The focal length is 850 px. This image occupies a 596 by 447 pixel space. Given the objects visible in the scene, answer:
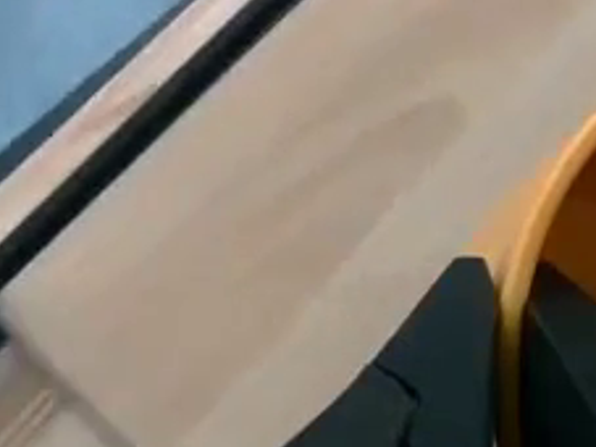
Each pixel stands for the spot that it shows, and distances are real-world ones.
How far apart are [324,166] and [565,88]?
0.09m

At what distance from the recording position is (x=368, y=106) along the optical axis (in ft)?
0.92

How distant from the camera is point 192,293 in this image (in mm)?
273

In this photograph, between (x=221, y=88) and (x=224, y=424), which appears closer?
(x=224, y=424)

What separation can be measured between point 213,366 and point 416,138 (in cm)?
9.5

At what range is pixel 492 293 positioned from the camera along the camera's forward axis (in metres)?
0.09

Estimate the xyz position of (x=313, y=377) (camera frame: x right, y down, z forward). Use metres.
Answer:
(0.006, 0.046, 0.264)

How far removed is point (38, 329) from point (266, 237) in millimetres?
73

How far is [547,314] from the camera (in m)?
0.09

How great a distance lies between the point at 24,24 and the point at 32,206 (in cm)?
108.3

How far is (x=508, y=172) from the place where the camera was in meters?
0.27

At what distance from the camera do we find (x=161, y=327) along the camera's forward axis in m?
0.27

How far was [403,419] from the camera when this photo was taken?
6.7 centimetres

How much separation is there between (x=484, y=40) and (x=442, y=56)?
0.02 m

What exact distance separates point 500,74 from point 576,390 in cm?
22.2

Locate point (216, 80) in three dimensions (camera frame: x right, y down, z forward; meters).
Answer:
(-0.028, -0.052, 0.310)

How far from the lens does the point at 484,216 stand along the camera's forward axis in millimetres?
266

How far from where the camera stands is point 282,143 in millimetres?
280

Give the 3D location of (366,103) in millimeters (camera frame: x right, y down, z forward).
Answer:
(23, -40, 280)
